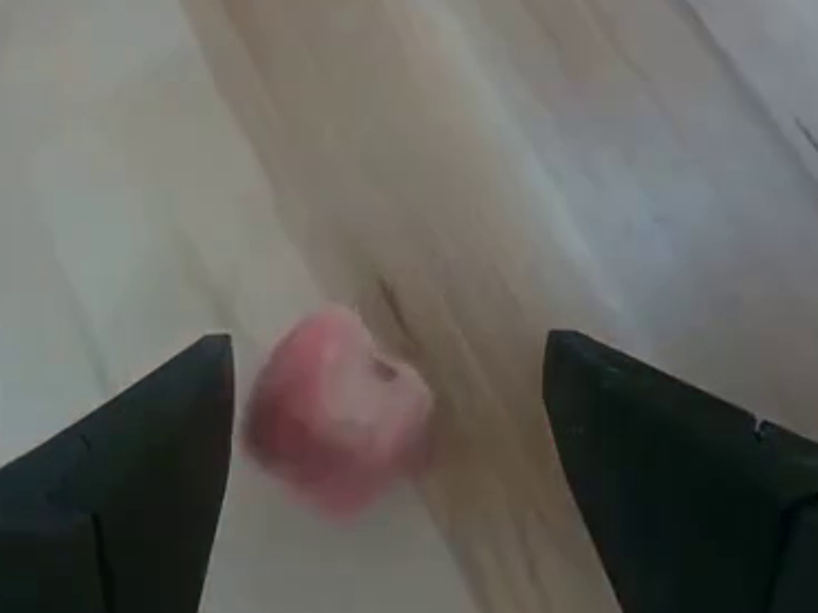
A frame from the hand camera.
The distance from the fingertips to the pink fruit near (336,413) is 1.2 cm.
